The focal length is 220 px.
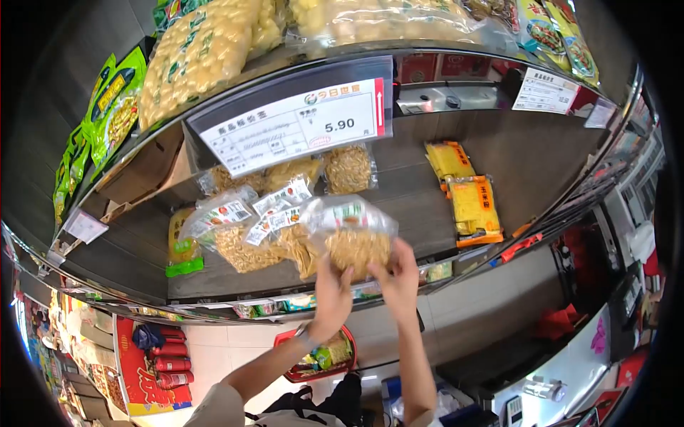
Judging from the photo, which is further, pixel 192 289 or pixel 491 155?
pixel 192 289

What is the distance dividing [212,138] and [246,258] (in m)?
0.463

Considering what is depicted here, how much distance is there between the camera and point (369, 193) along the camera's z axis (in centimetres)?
59.9

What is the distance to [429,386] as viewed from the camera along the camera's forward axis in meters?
0.317

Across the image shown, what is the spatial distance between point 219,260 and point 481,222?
0.748 m

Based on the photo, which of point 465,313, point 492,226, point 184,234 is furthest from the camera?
point 465,313

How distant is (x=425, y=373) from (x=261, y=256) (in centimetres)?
45.6

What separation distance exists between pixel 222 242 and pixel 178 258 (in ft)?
1.031

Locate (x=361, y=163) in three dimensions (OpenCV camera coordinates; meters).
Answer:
(0.060, -0.148, 0.559)

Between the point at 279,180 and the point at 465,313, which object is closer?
the point at 279,180

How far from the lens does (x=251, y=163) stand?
0.385ft

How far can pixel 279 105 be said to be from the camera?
8.9 cm

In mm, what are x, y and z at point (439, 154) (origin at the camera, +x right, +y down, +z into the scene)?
(287, -184, 556)

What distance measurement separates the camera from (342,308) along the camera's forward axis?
357mm

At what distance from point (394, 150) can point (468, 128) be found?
9.79 inches

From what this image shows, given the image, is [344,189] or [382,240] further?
[344,189]

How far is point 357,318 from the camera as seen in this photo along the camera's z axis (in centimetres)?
142.6

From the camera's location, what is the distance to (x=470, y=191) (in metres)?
0.498

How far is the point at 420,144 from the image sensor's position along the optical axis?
62.6 cm

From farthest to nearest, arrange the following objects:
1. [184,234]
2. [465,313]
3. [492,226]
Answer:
[465,313]
[492,226]
[184,234]

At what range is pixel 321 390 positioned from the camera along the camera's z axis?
1188mm

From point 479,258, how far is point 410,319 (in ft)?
2.059

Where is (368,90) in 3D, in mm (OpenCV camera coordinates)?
(14, -61, 90)
